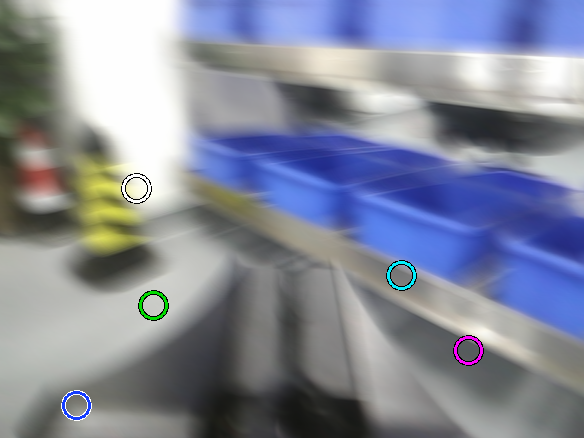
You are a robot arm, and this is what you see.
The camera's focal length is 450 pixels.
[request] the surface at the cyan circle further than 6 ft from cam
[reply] No
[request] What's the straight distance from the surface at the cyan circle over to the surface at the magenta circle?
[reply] Approx. 1.5 ft
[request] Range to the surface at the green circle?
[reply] Approx. 5.5 ft
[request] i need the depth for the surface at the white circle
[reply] Approx. 6.8 ft
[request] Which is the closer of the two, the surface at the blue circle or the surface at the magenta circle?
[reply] The surface at the blue circle
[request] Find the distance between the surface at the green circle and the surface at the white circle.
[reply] Approx. 2.0 ft
